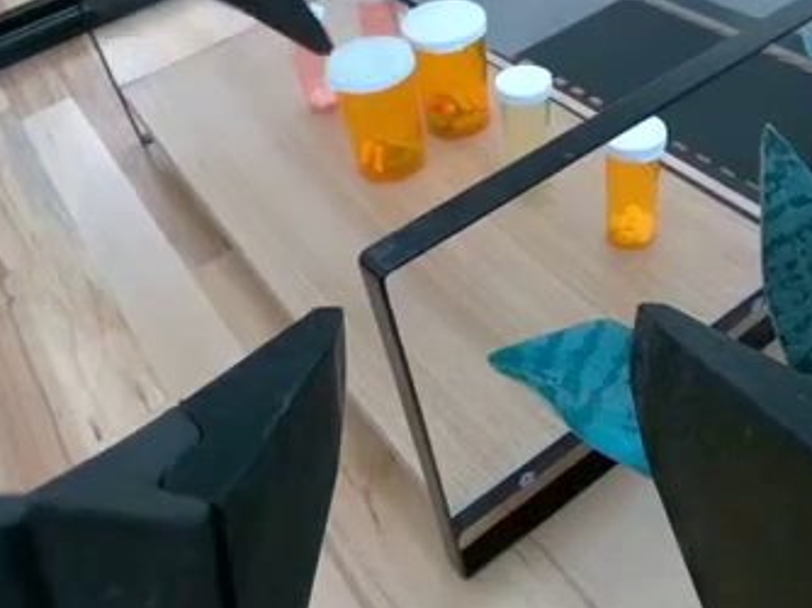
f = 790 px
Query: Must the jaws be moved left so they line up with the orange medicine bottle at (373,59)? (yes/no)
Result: yes
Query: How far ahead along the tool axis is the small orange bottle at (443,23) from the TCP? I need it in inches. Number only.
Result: 12.8
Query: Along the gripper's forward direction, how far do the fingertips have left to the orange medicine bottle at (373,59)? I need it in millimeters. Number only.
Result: 300
